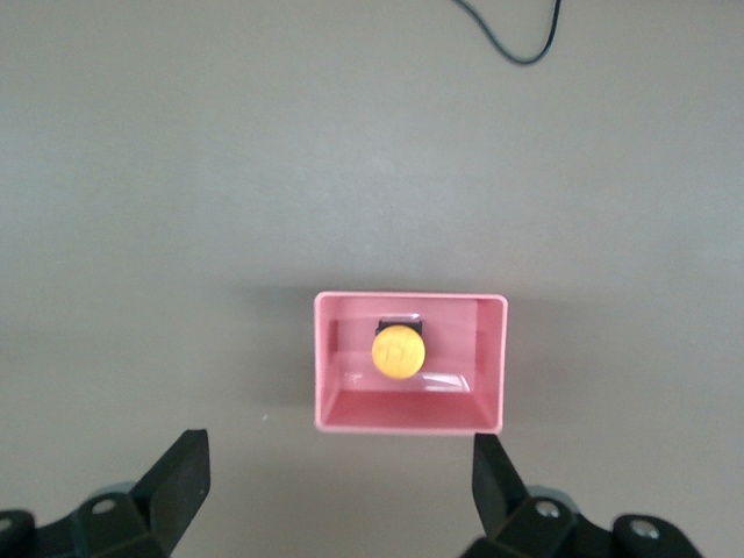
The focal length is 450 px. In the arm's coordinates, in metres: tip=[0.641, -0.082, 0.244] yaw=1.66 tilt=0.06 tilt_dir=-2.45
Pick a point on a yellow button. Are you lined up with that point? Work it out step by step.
Yellow button: at (399, 351)
Where the gripper would land: (370, 329)
Offset right in the picture ≈ 0.025 m
Offset up in the picture ≈ -0.002 m
Picture right, in the arm's axes = (cos(yaw), sin(yaw)) = (cos(1.66), sin(1.66)) = (-0.089, 0.996)
Picture up, in the arm's axes = (-sin(yaw), cos(yaw)) = (-0.996, -0.089)
Move = offset right × picture right + offset up × picture up = 0.025 × (-0.089, 0.996) + (-0.002) × (-0.996, -0.089) = (0.000, 0.025) m
Goal = tip + move = (0.641, -0.082) + (0.000, 0.025) = (0.641, -0.057) m
Length of the move = √(0.000² + 0.025²) = 0.025 m
Lined up (within 0.02 m)? 0.025 ≥ 0.02, so no
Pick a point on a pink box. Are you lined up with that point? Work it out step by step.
Pink box: at (456, 394)
Where the gripper would land: (370, 329)
Offset right in the picture ≈ 0.078 m
Offset up in the picture ≈ -0.060 m
Picture right, in the arm's axes = (cos(yaw), sin(yaw)) = (cos(1.66), sin(1.66)) = (-0.089, 0.996)
Picture up, in the arm's axes = (-sin(yaw), cos(yaw)) = (-0.996, -0.089)
Move = offset right × picture right + offset up × picture up = 0.078 × (-0.089, 0.996) + (-0.060) × (-0.996, -0.089) = (0.053, 0.083) m
Goal = tip + move = (0.641, -0.082) + (0.053, 0.083) = (0.694, 0.001) m
Length of the move = √(0.053² + 0.083²) = 0.098 m
Lined up (within 0.02 m)? 0.098 ≥ 0.02, so no
